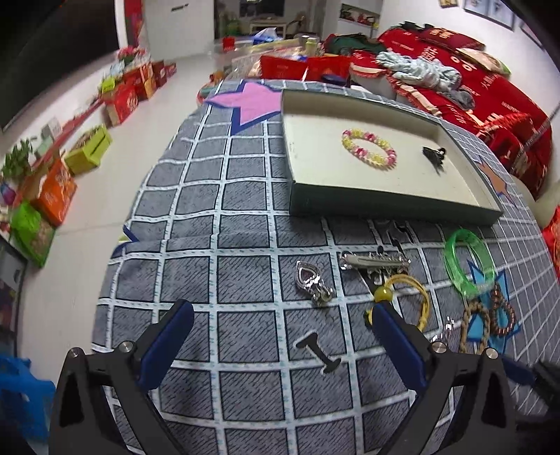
**Point to a small black pin, then give the depth in meters.**
433,155, 0.238 m

**Find the silver hair clip and give the pixel.**
375,261

